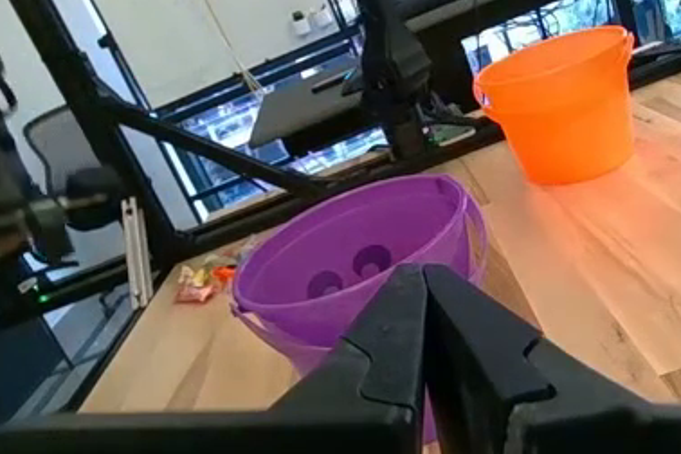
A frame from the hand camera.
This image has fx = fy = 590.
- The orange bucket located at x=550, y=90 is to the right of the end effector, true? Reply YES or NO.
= YES.
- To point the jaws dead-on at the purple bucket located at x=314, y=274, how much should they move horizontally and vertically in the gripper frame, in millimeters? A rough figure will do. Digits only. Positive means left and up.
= 55, -142
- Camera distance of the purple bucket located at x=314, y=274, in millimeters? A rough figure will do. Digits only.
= 407
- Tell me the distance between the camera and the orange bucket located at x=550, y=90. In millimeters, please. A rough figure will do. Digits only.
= 515
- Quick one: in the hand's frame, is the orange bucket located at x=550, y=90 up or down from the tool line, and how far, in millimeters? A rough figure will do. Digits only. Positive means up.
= -44
